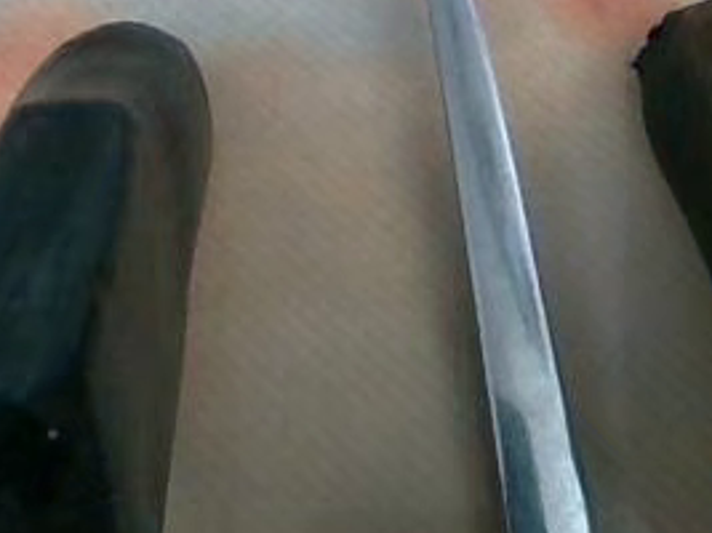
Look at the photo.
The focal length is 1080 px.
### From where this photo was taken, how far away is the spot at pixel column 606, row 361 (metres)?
Roughly 0.094 m.

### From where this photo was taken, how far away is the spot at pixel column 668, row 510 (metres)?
Roughly 0.090 m.

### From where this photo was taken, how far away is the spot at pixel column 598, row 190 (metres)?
Roughly 0.100 m.

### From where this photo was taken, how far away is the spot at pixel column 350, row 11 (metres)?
Roughly 0.108 m.

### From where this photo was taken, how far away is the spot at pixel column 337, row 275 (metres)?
Roughly 0.097 m.

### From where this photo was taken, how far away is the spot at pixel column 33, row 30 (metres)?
Roughly 0.106 m.

